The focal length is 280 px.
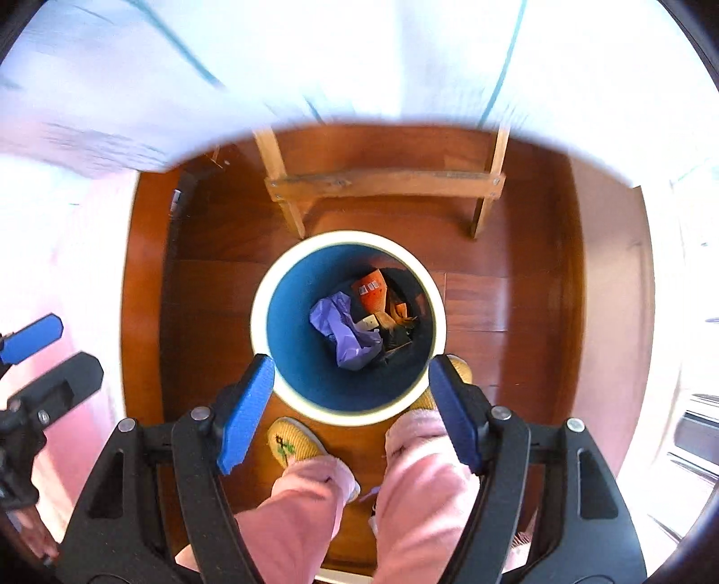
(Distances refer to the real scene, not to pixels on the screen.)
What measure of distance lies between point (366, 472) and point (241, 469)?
343 mm

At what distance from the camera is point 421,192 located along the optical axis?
449 mm

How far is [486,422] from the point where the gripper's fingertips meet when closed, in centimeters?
7.2

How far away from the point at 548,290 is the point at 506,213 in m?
0.214

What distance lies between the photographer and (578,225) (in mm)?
470

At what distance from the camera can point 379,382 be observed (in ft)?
1.433

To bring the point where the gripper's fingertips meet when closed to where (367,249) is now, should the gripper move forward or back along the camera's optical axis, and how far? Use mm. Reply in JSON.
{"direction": "forward", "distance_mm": 239}

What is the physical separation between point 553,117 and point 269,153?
44.3 centimetres

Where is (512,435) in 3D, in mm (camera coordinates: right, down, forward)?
(47, 44, 61)

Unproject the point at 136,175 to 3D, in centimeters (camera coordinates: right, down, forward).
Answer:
(-39.2, -19.4, 36.3)

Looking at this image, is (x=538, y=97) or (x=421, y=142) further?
(x=421, y=142)

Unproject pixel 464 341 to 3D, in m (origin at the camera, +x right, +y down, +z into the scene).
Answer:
(0.249, 0.130, 0.568)

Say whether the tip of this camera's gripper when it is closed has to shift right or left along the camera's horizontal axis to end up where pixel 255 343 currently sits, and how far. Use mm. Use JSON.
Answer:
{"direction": "left", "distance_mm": 128}

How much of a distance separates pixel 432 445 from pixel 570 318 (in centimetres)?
43.3

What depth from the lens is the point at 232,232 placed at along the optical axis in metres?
0.650

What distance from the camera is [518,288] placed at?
56.2 cm

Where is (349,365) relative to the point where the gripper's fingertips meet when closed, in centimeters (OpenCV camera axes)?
(-0.6, 11.5, 36.0)

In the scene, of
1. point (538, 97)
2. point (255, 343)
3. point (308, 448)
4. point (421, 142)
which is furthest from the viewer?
point (421, 142)

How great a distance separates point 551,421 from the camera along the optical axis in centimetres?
48.6

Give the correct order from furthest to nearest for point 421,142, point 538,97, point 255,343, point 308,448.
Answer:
point 421,142
point 308,448
point 255,343
point 538,97

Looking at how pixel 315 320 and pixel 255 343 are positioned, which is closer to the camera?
pixel 255 343

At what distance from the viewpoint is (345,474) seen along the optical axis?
1.533ft

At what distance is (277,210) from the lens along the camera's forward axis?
0.640m

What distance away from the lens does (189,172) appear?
63.7 centimetres

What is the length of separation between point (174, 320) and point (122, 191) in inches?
16.48

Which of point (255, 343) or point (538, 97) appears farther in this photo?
point (255, 343)

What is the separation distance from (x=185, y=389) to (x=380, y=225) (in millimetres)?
676
